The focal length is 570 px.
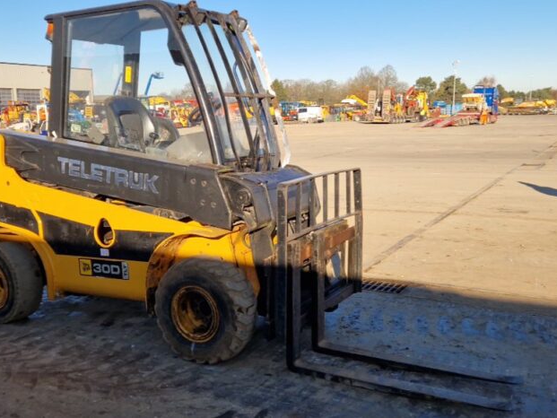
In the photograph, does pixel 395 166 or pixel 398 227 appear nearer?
pixel 398 227

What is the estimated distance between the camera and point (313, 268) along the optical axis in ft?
13.4

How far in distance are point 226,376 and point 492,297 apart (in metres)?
3.00

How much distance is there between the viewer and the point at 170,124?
15.0ft

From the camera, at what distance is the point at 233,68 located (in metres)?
4.59

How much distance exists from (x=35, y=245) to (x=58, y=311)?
2.85ft

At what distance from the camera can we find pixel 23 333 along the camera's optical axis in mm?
4852

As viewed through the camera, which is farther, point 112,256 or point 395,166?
point 395,166

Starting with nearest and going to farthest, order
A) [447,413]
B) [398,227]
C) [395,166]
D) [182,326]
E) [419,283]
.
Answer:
[447,413], [182,326], [419,283], [398,227], [395,166]

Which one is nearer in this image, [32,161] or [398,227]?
[32,161]

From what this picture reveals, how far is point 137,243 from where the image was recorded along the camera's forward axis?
4.26m

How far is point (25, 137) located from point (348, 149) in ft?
68.2

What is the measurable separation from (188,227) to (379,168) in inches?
544

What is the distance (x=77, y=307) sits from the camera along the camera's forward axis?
5.53 meters

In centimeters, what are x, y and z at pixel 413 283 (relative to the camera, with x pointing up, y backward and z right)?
(-79, -620, 143)

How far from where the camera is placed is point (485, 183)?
13500 mm

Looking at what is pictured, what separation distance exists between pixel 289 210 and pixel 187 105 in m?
1.11

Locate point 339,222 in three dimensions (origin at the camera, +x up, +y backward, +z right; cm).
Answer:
(-11, -452, 48)

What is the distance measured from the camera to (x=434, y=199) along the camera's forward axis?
37.7 feet

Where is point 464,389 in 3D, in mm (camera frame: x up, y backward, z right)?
(-1163, -3754, 1192)

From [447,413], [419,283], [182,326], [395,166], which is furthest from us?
[395,166]

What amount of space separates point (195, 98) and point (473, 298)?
3.35 metres

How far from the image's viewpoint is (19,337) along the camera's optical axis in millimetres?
4751
